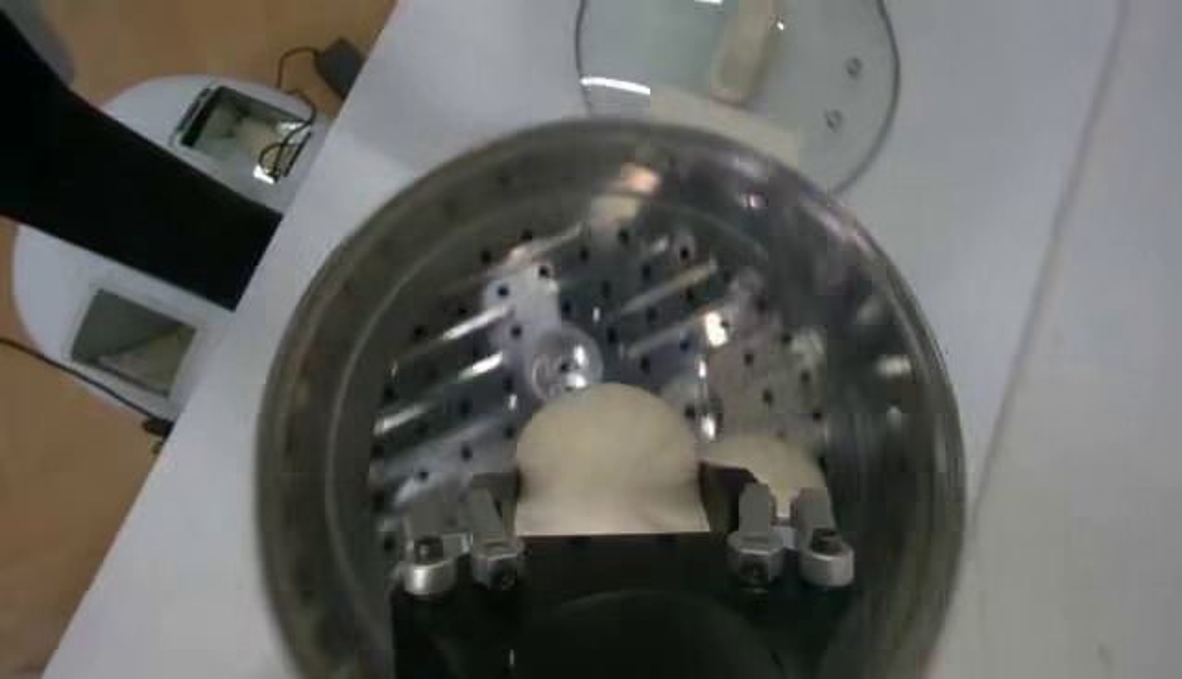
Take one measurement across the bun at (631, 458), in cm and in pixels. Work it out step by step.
Physical size ≈ 6.9 cm
Opposite edges: (518, 461), (697, 457)
Apparent size = √((697 − 518)² + (461 − 457)²) = 179 px
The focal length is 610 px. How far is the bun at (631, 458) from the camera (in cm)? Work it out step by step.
Distance from the camera = focal length × physical size ÷ apparent size = 610 × 6.9 ÷ 179 = 23.5 cm
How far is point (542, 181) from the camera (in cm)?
30.8
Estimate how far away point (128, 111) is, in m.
1.01
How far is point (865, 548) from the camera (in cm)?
29.4
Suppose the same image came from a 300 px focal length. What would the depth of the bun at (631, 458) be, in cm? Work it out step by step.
Distance from the camera = focal length × physical size ÷ apparent size = 300 × 6.9 ÷ 179 = 11.6 cm
